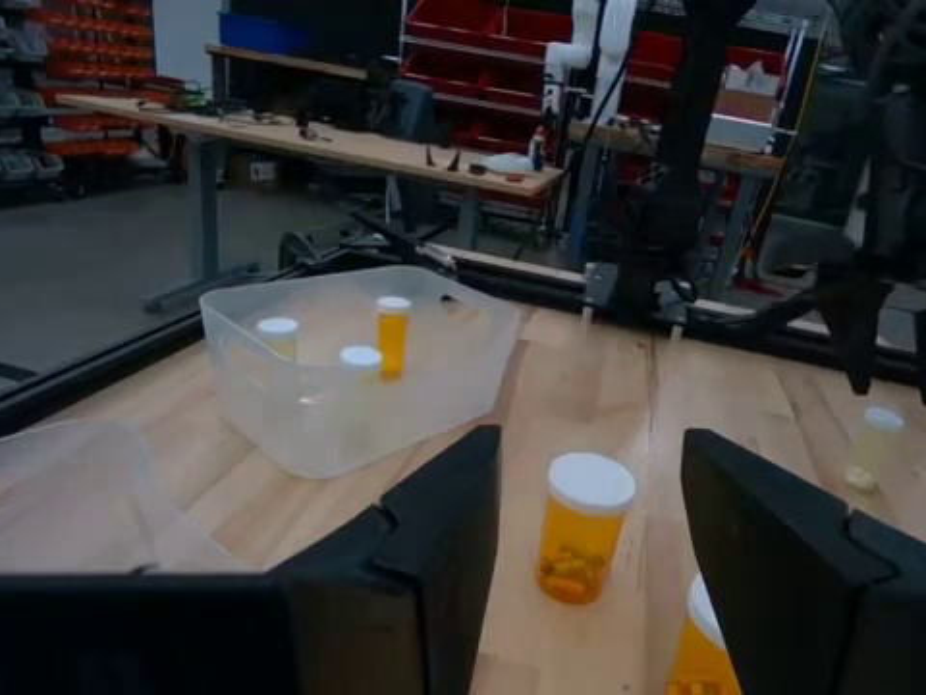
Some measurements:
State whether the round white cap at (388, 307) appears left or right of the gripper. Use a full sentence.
To bring the tool in line with the round white cap at (388, 307), nudge it left.
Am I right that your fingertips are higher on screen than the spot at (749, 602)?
Yes.
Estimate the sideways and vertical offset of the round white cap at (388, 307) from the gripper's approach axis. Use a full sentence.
Aligning the claw with the round white cap at (388, 307) in the tool frame takes 13.8 centimeters left and 8.2 centimeters down.
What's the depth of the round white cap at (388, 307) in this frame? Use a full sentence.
The round white cap at (388, 307) lies at roughly 50.3 centimeters from the camera.
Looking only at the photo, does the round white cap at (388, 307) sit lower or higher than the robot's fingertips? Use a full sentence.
The round white cap at (388, 307) is higher in the photo.
